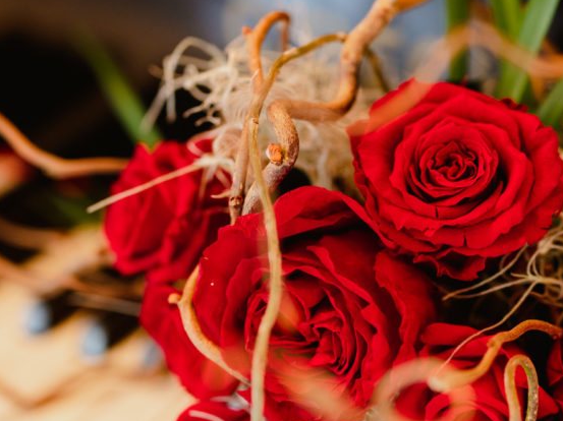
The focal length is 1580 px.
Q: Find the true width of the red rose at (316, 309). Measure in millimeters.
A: around 57 mm
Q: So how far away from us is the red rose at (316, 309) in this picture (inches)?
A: around 16.7 in
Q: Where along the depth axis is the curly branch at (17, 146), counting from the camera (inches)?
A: around 20.3 in
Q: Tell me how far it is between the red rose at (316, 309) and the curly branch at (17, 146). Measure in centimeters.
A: around 15.3 cm
